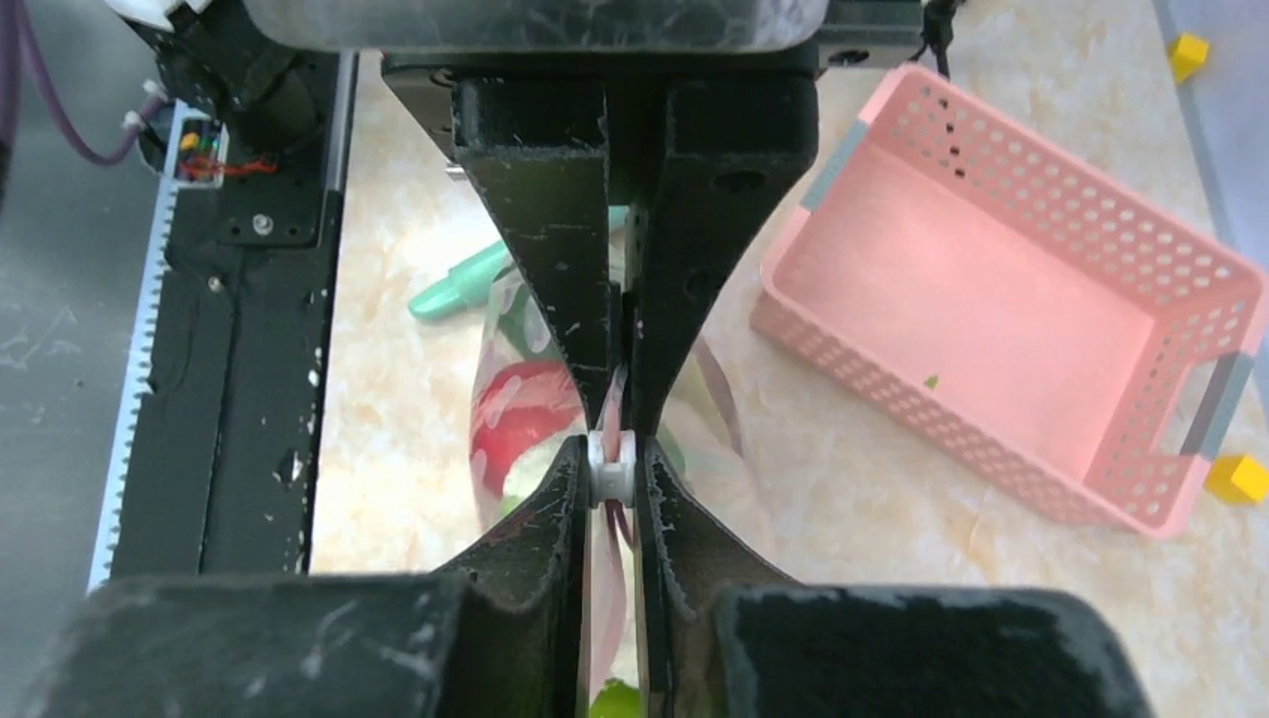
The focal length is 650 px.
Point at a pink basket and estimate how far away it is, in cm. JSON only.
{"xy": [976, 272], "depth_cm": 50.5}
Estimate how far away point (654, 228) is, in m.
0.11
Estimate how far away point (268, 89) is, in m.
0.42
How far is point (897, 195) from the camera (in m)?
0.52
